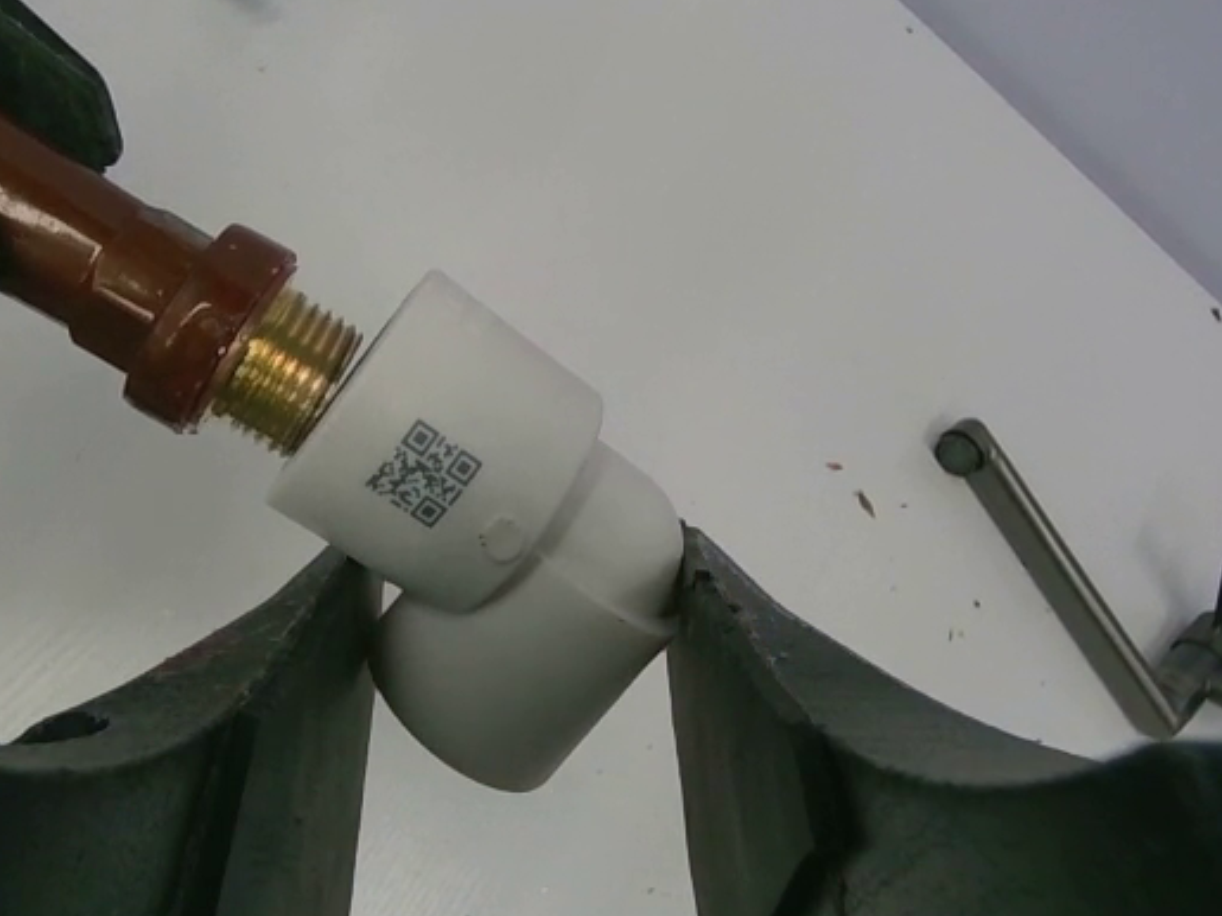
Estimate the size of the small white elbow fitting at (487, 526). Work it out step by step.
True size ≈ 4.6 cm
Opposite edges: (374, 656), (599, 399)
Apparent size = √((599 - 374)² + (656 - 399)²) = 342 px
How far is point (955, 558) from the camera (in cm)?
48.1
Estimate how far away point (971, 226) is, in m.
0.556
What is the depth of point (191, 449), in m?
0.366
